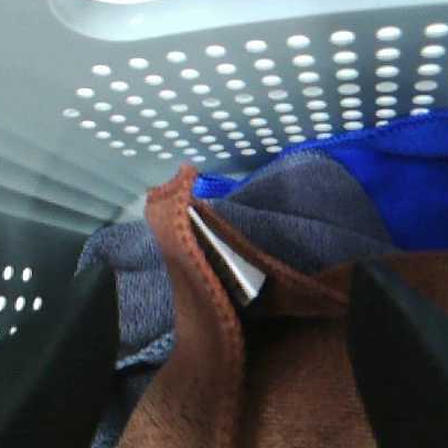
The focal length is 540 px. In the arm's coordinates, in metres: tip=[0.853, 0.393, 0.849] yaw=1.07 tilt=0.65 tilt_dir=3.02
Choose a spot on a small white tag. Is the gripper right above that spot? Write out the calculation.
Small white tag: at (231, 264)
Where the gripper would land: (239, 301)
Error right in the picture: about -0.003 m
Error up in the picture: about 0.009 m
Picture right, in the arm's axes = (cos(yaw), sin(yaw)) = (cos(1.07), sin(1.07)) = (0.480, 0.877)
Picture up, in the arm's axes = (-sin(yaw), cos(yaw)) = (-0.877, 0.480)
Move = error right * picture right + error up * picture up = -0.003 * (0.480, 0.877) + 0.009 * (-0.877, 0.480) = (-0.009, 0.002) m
Target = tip + move = (0.853, 0.393) + (-0.009, 0.002) = (0.844, 0.395) m
Distance to move = sqrt((-0.009)^2 + 0.002^2) = 0.009 m
Lined up (within 0.02 m)? 0.009 < 0.02, so yes
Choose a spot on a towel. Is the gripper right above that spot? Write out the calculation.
Towel: at (201, 361)
Where the gripper would land: (239, 301)
Error right in the picture: about -0.010 m
Error up in the picture: about -0.015 m
Picture right, in the arm's axes = (cos(yaw), sin(yaw)) = (cos(1.07), sin(1.07)) = (0.480, 0.877)
Picture up, in the arm's axes = (-sin(yaw), cos(yaw)) = (-0.877, 0.480)
Move = error right * picture right + error up * picture up = -0.010 * (0.480, 0.877) + (-0.015) * (-0.877, 0.480) = (0.008, -0.016) m
Target = tip + move = (0.853, 0.393) + (0.008, -0.016) = (0.861, 0.377) m
Distance to move = sqrt(0.008^2 + (-0.016)^2) = 0.018 m
Lined up (within 0.02 m)? 0.018 < 0.02, so yes
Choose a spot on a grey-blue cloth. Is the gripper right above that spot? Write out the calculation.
Grey-blue cloth: at (305, 210)
Where the gripper would land: (239, 301)
Error right in the picture: about 0.009 m
Error up in the picture: about 0.029 m
Picture right, in the arm's axes = (cos(yaw), sin(yaw)) = (cos(1.07), sin(1.07)) = (0.480, 0.877)
Picture up, in the arm's axes = (-sin(yaw), cos(yaw)) = (-0.877, 0.480)
Move = error right * picture right + error up * picture up = 0.009 * (0.480, 0.877) + 0.029 * (-0.877, 0.480) = (-0.021, 0.022) m
Target = tip + move = (0.853, 0.393) + (-0.021, 0.022) = (0.832, 0.415) m
Distance to move = sqrt((-0.021)^2 + 0.022^2) = 0.030 m
Lined up (within 0.02 m)? 0.030 >= 0.02, so no
